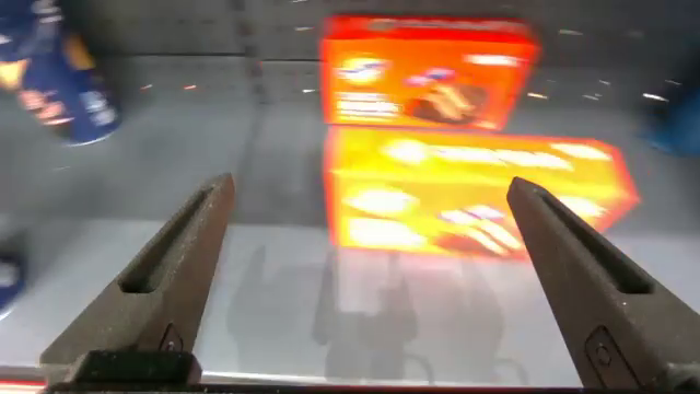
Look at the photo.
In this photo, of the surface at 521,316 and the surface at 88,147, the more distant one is the surface at 88,147.
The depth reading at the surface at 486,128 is 0.41 meters.
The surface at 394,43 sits 0.32 meters from the camera.
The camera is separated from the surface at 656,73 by 0.39 meters.
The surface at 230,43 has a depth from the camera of 0.36 meters.
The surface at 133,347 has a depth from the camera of 0.06 meters.
